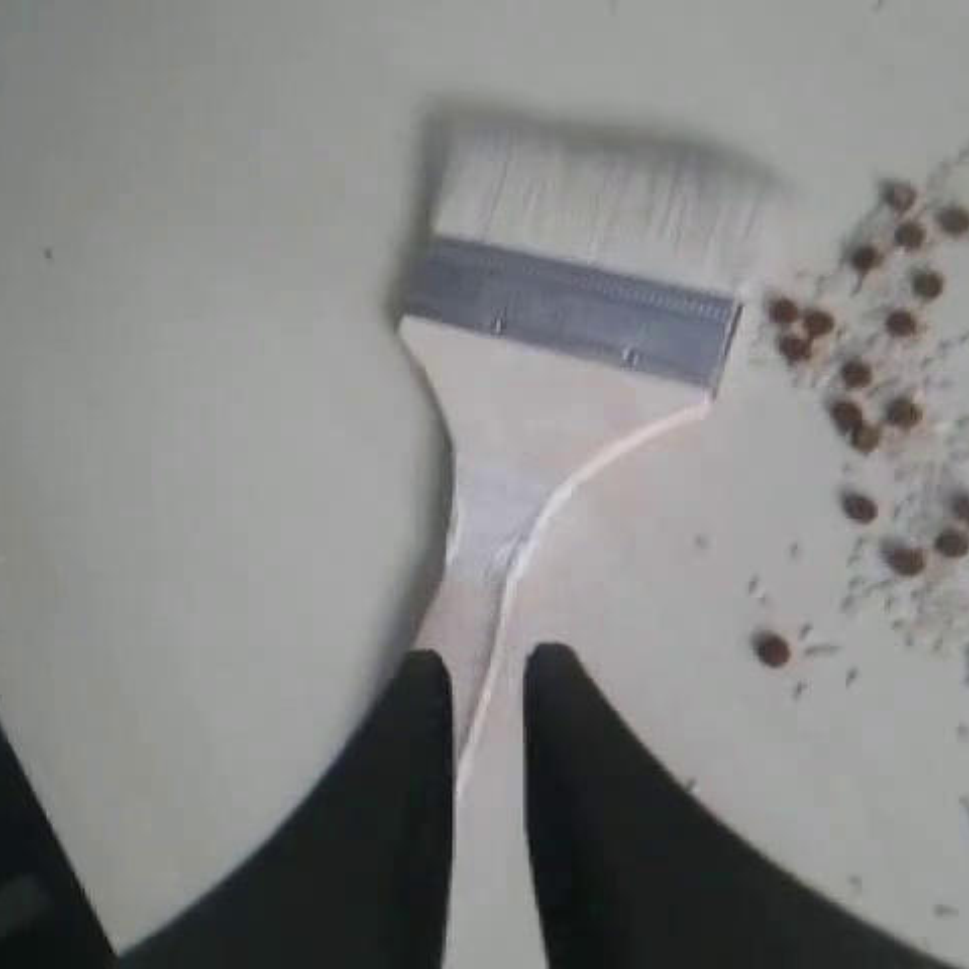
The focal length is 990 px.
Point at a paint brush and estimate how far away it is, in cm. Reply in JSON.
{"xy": [566, 326], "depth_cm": 28.5}
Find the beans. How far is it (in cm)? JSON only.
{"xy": [903, 412], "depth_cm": 26.2}
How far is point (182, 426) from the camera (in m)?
0.317
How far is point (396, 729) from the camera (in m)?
0.097
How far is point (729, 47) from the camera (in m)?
0.301
